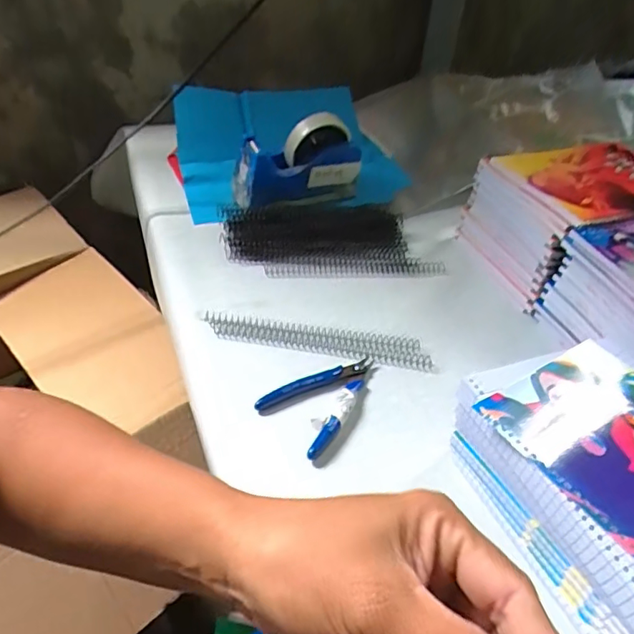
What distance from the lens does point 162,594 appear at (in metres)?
0.542

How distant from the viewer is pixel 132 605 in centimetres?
51.7

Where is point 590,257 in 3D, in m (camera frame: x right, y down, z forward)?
(0.253, -0.055, 0.500)

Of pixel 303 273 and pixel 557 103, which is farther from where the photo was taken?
pixel 557 103

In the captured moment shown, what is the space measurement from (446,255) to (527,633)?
522mm

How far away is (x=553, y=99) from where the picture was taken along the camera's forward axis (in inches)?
32.47

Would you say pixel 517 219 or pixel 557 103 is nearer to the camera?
pixel 517 219

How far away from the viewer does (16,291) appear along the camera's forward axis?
0.737 meters

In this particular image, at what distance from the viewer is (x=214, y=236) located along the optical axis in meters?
0.629

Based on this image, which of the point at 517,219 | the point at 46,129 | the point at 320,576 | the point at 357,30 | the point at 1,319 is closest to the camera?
the point at 320,576

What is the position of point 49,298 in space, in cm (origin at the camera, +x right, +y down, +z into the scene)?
(-36.5, -2.6, 73.5)

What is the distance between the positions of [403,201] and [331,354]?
306 millimetres

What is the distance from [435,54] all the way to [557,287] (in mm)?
701

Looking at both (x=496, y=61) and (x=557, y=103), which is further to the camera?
(x=496, y=61)

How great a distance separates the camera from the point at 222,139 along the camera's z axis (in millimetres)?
709

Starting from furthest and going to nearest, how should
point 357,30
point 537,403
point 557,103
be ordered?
point 357,30
point 557,103
point 537,403

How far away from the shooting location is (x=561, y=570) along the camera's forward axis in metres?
0.361

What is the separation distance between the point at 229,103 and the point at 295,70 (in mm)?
364

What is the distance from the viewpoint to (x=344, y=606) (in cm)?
17.4

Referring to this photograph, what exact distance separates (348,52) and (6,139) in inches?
25.86

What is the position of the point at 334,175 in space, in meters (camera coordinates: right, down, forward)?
(0.023, -0.183, 0.699)

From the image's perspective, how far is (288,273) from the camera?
60.7 centimetres

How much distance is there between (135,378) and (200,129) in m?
0.325
